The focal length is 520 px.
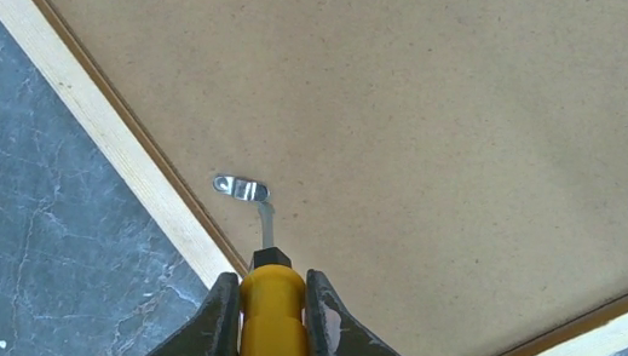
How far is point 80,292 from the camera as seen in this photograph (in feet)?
0.764

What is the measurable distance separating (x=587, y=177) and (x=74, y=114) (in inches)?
7.51

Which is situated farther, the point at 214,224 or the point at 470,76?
the point at 214,224

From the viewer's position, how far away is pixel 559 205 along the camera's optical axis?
7.88 inches

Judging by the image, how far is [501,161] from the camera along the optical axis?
0.197m

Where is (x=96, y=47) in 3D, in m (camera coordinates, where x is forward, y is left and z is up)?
(0.195, 0.082, 0.049)

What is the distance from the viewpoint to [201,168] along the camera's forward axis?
205 millimetres

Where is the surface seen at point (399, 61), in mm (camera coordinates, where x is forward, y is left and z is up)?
(190, -30, 41)

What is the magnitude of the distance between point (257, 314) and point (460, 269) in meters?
0.123

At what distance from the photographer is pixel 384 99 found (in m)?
0.194

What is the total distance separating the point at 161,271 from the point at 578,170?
0.173 m

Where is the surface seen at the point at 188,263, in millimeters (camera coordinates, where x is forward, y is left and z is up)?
(210, 52, -35)

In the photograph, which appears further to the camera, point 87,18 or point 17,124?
point 17,124

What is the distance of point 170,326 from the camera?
235 millimetres

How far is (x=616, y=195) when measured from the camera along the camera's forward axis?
0.198 metres

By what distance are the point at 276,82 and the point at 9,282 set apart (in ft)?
0.522

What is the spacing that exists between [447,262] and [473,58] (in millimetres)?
77

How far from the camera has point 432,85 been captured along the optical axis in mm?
192

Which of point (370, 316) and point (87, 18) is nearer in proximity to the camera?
point (87, 18)

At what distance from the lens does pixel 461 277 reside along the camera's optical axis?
0.210 metres

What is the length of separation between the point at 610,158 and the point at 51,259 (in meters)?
0.233
